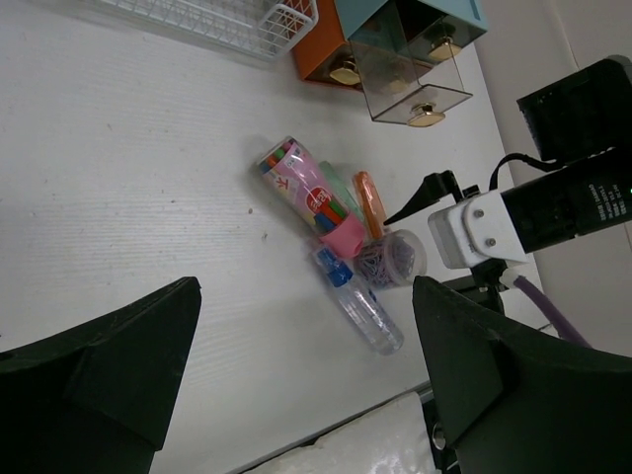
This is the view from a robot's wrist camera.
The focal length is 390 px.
The image puts pixel [177, 260] at a depth of 30.6 cm.
The camera is separated from the tub @ [390, 261] by 38.8 cm.
Of pixel [77, 346] and the bottle @ [364, 309], the one sitting further away is the bottle @ [364, 309].
